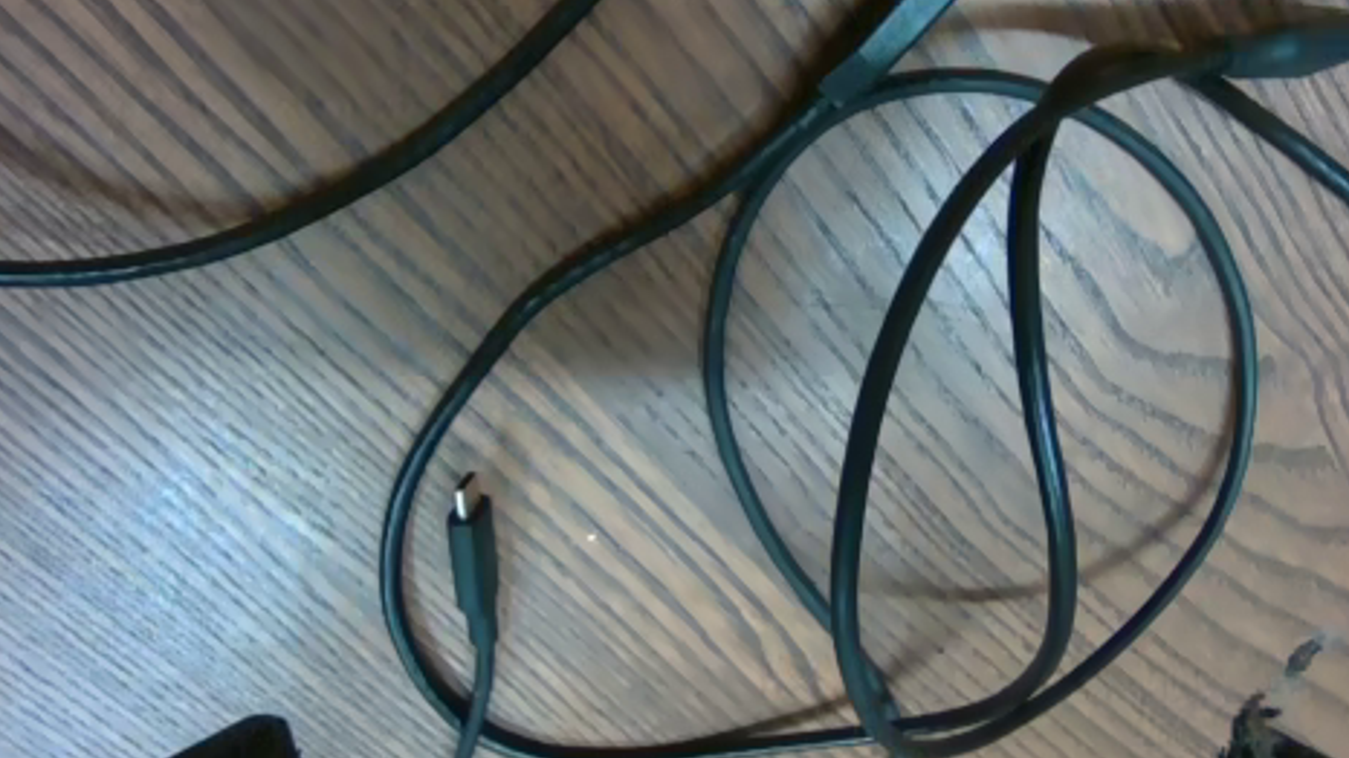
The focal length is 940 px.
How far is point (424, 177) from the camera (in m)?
0.178
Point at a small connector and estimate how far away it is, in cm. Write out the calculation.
Location: (467, 519)
Opposite edges: (473, 475), (473, 643)
Size in pixels = 643 - 475 = 168 px
Actual size ≈ 3.6 cm
Distance from the camera = focal length · actual size / size in pixels = 940 · 3.6 / 168 = 20.1 cm
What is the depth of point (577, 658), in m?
0.224
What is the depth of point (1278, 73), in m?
0.175
